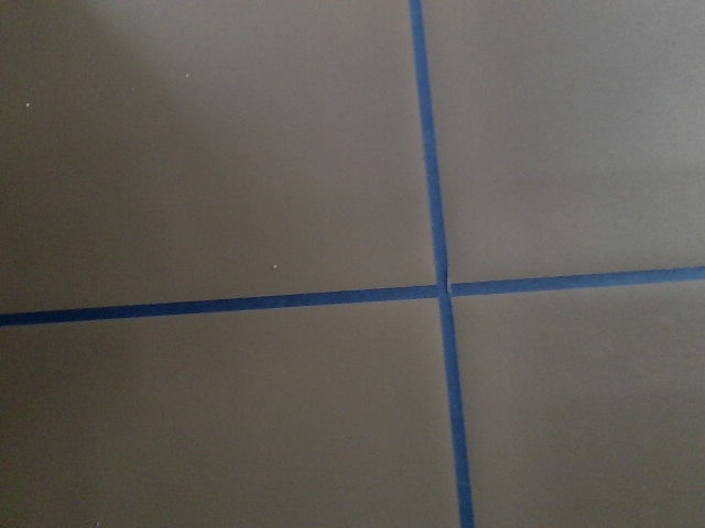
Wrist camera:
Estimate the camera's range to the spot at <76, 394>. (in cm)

40.3 cm.

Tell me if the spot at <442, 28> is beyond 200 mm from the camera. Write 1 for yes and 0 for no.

1

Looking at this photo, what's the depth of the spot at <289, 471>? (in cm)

38.5 cm.

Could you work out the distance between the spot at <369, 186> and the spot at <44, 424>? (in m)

0.313 m.

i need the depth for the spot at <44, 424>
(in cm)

40.3 cm.

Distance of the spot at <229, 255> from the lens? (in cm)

40.5 cm.

